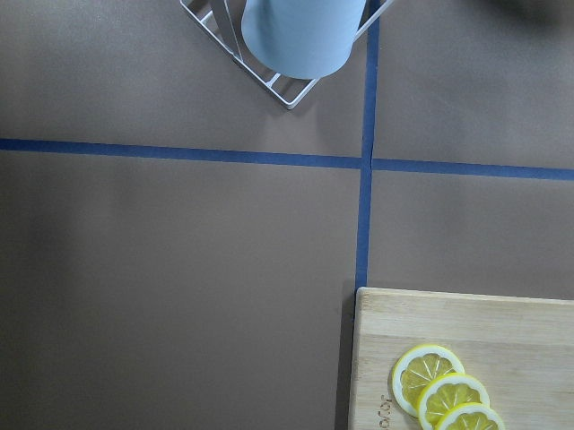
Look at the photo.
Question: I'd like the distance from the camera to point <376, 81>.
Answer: 0.360 meters

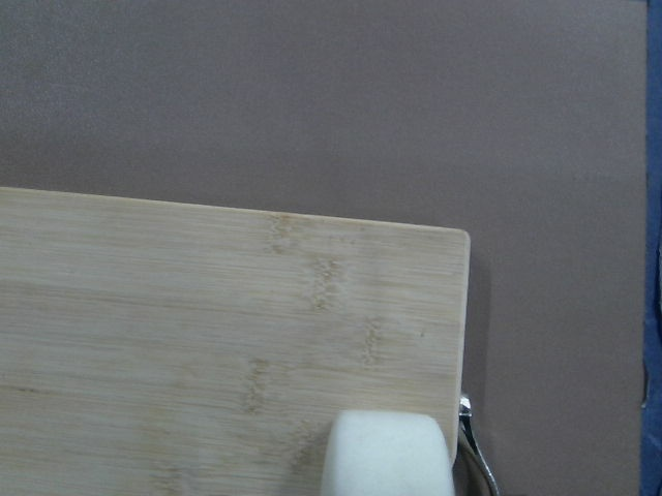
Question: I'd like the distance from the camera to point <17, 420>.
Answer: 0.171 meters

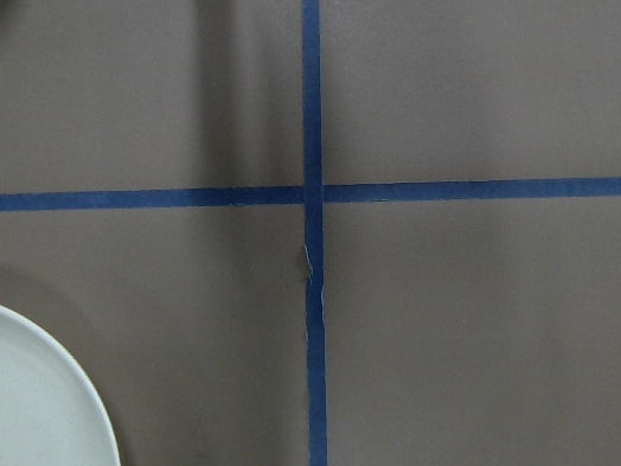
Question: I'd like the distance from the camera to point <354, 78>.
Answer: 0.300 meters

